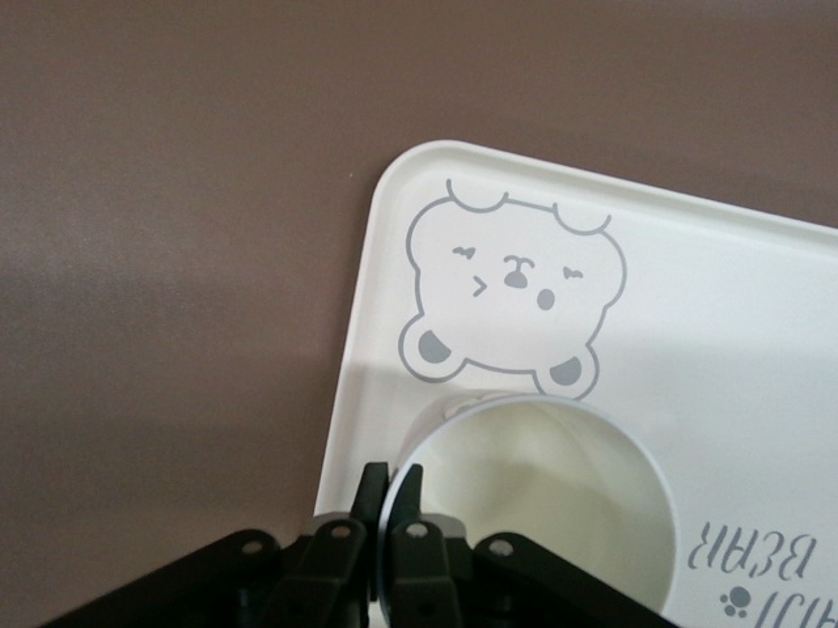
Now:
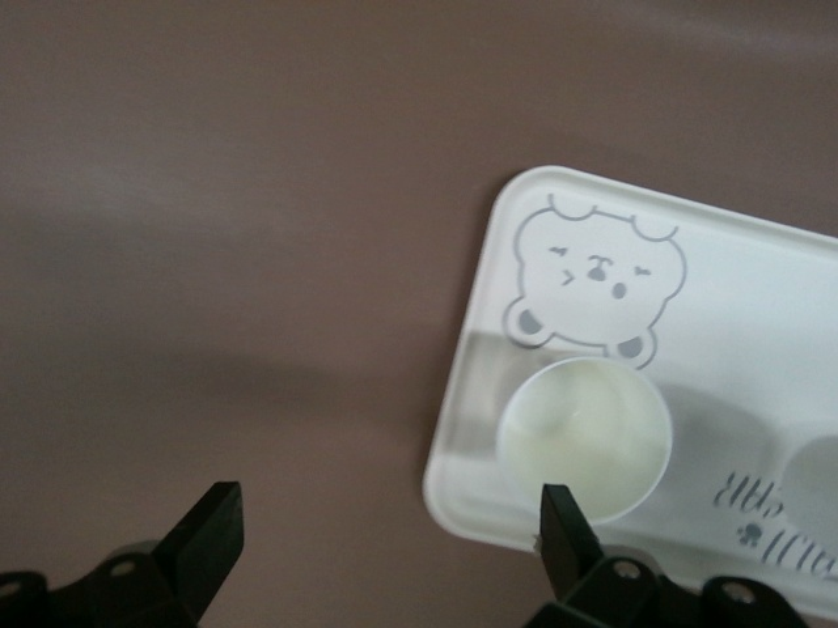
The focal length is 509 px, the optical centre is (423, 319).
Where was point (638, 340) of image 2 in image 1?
[575, 362]
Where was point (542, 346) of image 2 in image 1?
[453, 377]
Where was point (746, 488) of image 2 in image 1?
[726, 541]
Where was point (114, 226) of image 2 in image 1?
out of view
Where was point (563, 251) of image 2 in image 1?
[471, 253]
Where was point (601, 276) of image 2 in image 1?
[521, 282]
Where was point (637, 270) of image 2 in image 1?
[565, 272]
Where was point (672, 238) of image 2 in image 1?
[605, 230]
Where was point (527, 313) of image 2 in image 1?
[429, 335]
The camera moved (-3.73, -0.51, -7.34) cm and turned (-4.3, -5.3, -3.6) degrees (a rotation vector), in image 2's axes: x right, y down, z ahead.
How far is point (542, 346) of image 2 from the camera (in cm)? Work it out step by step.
Same point in image 1: (453, 377)
Lens distortion: small
With the camera's turn undone = (453, 377) rotated by (4.3, 5.3, 3.6) degrees = (498, 342)
Parallax in x = 498 - 542 = -44 px
Pixels from centre = 498 - 423 = 75 px
Depth = (focal length * move right - pixels from centre * move ahead) / parallax = (509 * (-3.73) - 75 * (-7.34)) / (-44) = (-1898.57 - (-550.5)) / (-44) = -1348.07 / (-44) = 30.6 cm
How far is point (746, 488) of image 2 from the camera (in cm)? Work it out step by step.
Same point in image 1: (726, 541)
Lens distortion: small
With the camera's turn undone = (726, 541) rotated by (4.3, 5.3, 3.6) degrees = (768, 529)
Parallax in y = 529 - 488 = 41 px
Pixels from centre = 529 - 319 = 210 px
Depth = (focal length * move down - pixels from centre * move ahead) / parallax = (509 * (-0.51) - 210 * (-7.34)) / 41 = (-259.59 - (-1541.4)) / 41 = 1281.81 / 41 = 31.3 cm
